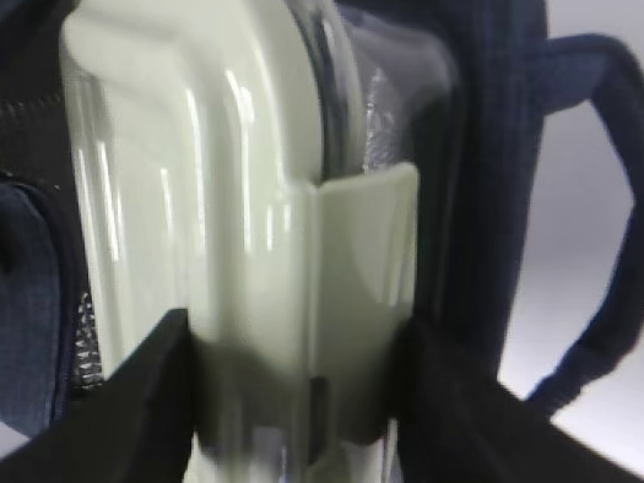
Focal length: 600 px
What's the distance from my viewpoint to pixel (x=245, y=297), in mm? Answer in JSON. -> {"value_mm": 95}
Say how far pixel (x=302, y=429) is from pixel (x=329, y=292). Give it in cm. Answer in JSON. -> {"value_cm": 2.4}
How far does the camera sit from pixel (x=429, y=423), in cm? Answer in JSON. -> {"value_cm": 9.3}
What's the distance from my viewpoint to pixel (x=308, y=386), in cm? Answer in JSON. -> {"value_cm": 9.5}
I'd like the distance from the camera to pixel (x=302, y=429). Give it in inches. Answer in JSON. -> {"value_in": 3.9}
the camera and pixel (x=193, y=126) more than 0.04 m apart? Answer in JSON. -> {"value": true}
